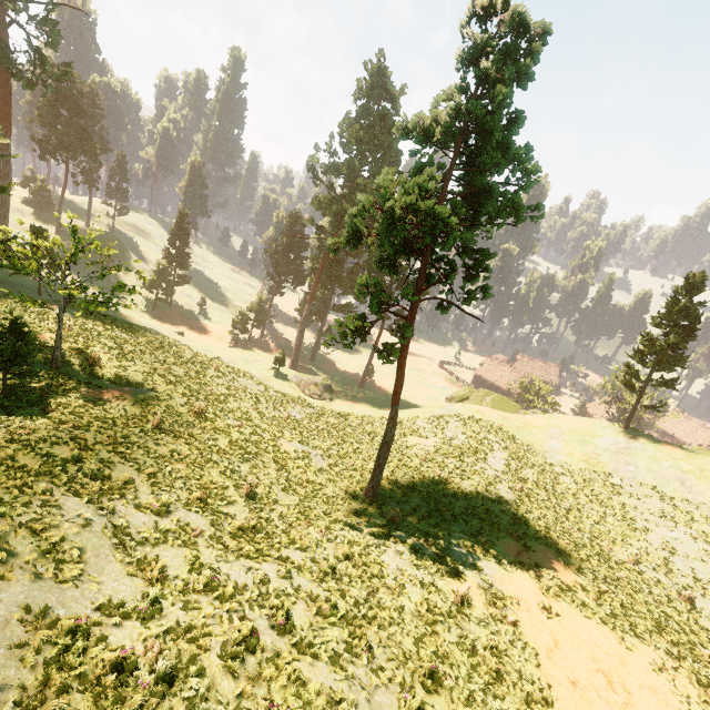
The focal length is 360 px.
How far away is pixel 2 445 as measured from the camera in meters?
10.4

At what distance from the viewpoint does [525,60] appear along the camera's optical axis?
1527 cm

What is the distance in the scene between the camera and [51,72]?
50.1 metres

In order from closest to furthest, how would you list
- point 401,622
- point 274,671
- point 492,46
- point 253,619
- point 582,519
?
point 274,671 < point 253,619 < point 401,622 < point 492,46 < point 582,519

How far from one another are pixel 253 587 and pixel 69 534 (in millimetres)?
4627

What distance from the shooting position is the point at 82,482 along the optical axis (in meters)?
10.4

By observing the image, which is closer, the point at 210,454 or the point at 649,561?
the point at 210,454

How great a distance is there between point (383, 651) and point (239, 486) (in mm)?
8268

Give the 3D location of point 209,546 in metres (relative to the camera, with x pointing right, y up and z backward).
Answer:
(-4.43, -5.81, -10.78)

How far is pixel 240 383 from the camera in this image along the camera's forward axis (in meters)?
31.5

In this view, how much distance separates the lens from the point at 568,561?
695 inches

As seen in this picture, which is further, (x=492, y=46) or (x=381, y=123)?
(x=381, y=123)

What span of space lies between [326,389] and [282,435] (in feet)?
65.6

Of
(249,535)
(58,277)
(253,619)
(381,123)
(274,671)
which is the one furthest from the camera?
(381,123)

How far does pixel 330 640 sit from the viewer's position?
28.3 ft

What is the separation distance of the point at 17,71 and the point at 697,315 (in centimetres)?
6561

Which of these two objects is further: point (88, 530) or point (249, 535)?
point (249, 535)

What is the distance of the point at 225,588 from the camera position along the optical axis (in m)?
8.92

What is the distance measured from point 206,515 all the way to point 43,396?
9080 millimetres

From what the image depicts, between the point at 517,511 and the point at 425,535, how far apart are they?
7440 mm

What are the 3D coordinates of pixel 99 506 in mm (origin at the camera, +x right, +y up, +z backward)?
(-6843, -4052, -9500)

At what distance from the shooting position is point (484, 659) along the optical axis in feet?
34.3

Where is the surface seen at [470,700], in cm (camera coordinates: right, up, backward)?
(293, -872, -896)
